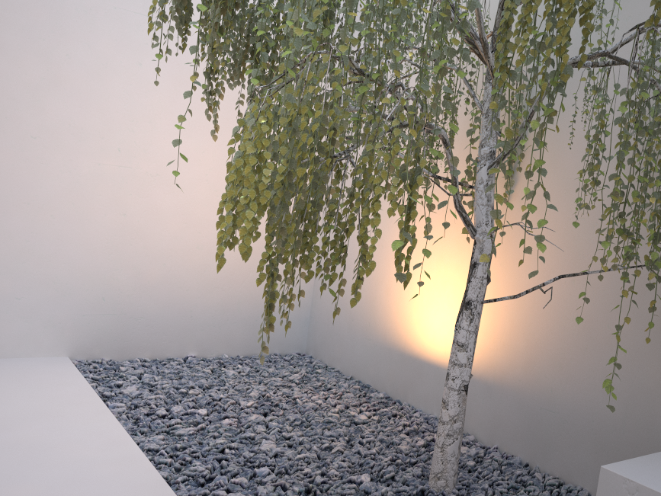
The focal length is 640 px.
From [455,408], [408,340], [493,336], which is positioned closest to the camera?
[455,408]

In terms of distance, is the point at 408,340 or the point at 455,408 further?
the point at 408,340

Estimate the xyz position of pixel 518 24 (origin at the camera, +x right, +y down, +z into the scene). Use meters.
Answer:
(0.45, -0.56, 1.57)

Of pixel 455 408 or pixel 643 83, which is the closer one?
pixel 643 83

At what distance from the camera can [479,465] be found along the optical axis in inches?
111

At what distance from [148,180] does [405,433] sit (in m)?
2.23

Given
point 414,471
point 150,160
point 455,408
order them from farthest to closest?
point 150,160
point 414,471
point 455,408

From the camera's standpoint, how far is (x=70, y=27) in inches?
157

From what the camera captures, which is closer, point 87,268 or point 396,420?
point 396,420

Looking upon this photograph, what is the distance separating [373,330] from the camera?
13.4 feet

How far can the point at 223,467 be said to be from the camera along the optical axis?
2664mm

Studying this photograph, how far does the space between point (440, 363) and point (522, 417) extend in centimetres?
67

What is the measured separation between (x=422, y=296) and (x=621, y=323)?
4.54 feet

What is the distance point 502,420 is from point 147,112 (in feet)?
9.11

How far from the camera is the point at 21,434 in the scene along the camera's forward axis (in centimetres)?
283

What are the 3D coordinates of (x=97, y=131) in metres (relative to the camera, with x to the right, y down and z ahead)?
(-1.29, -0.65, 4.10)

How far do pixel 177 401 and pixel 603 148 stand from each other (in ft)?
7.99

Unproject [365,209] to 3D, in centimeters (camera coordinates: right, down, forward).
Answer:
(8, -9, 158)

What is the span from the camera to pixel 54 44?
3.97 meters

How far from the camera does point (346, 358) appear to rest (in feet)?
14.2

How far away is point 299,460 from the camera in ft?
8.97

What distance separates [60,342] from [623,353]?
317 centimetres

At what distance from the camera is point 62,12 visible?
397 centimetres
